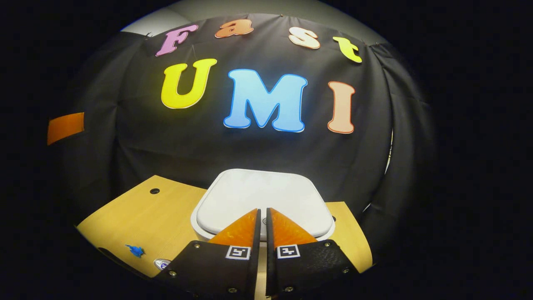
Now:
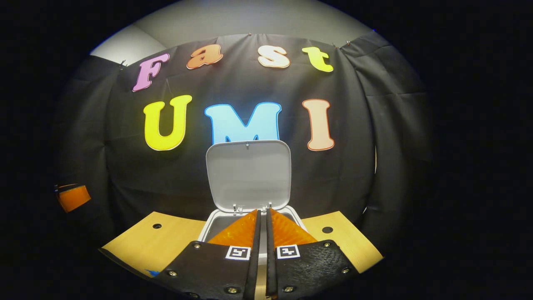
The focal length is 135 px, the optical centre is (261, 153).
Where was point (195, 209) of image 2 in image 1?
[199, 175]
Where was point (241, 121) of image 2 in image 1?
[265, 88]
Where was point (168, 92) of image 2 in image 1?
[192, 56]
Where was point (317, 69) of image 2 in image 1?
[346, 57]
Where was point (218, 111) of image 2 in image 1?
[243, 75]
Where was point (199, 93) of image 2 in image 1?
[225, 58]
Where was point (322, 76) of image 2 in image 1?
[350, 64]
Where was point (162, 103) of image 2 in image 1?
[185, 65]
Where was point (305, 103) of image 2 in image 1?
[331, 84]
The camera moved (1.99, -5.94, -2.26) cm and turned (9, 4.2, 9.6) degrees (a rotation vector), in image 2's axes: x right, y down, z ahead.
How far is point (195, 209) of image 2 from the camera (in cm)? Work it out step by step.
In image 1: (199, 175)
Lens distortion: too large to triangulate
Estimated depth ≈ 57.7 cm
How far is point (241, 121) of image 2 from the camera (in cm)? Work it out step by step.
In image 1: (265, 88)
Lens distortion: too large to triangulate
Estimated depth ≈ 56.2 cm
